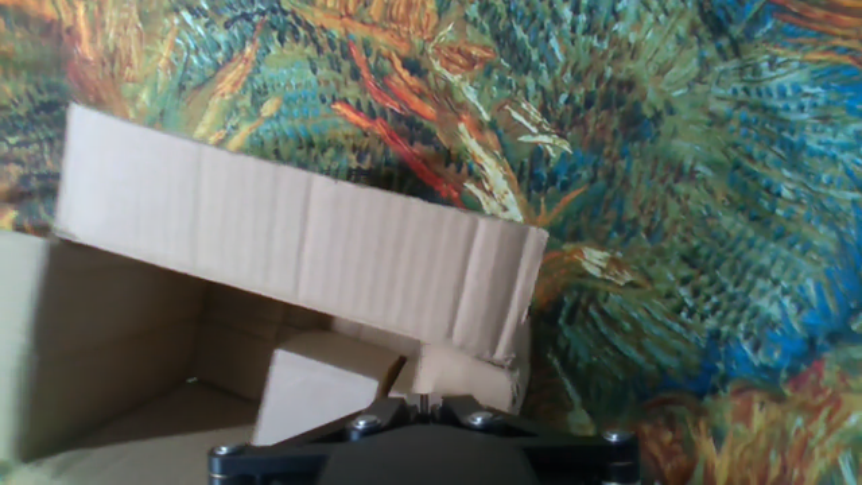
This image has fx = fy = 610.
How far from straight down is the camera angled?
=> Around 10°
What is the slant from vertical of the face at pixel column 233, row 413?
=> Around 5°
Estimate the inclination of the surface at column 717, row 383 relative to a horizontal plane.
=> Around 0°
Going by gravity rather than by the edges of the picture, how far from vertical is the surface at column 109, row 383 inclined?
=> Around 2°
